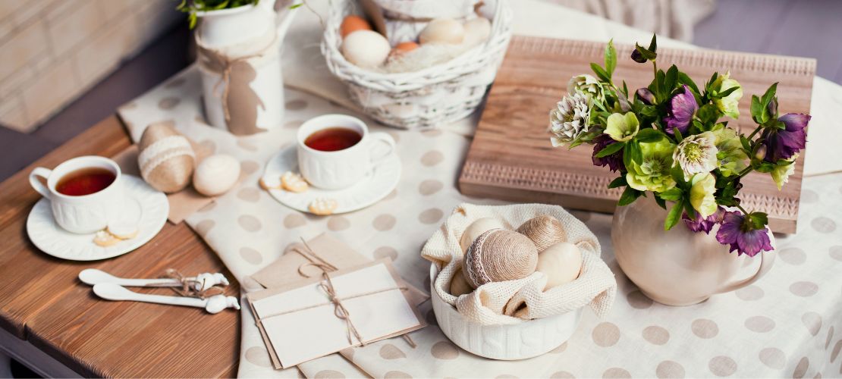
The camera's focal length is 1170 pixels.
Query: The rustic wooden tray, length end to end?
[A] 1.05 meters [B] 0.47 meters [C] 0.70 meters
Result: B
Query: What's the distance to the rustic wooden tray from the camera position?
[A] 2.53 meters [B] 1.58 meters
Result: B
